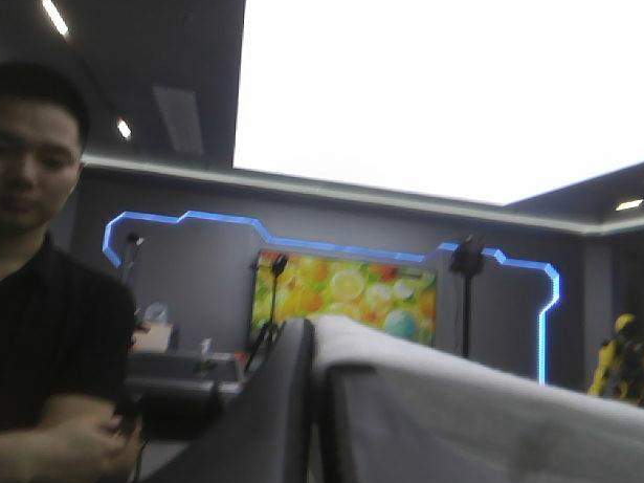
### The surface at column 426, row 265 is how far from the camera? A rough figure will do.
I'd estimate 5.6 meters.

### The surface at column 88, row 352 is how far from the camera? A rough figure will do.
I'd estimate 0.8 meters.

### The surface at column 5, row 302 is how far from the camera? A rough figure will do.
I'd estimate 0.7 meters.

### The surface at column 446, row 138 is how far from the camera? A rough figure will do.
I'd estimate 3.3 meters.

